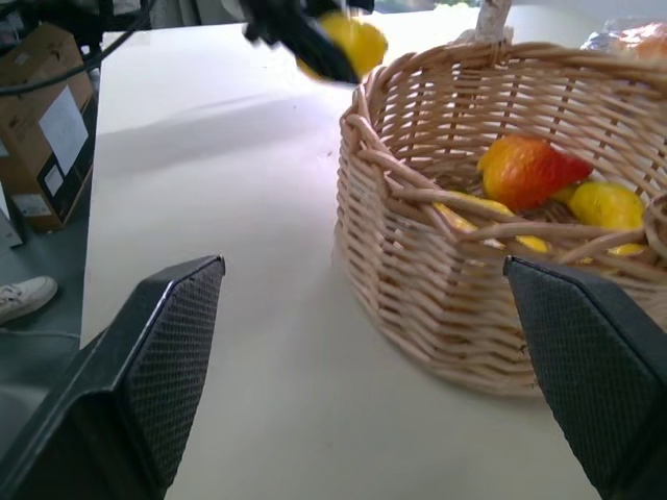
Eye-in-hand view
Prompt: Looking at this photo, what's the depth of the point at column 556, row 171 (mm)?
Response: 270 millimeters

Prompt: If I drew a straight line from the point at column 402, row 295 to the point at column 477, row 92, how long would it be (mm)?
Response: 170 millimeters

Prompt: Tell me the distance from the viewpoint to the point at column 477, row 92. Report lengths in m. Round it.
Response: 0.28 meters

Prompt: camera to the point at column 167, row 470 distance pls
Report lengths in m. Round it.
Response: 0.07 meters

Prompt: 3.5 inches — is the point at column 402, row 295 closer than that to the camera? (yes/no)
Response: no

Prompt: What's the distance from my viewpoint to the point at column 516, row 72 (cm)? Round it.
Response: 27 centimeters

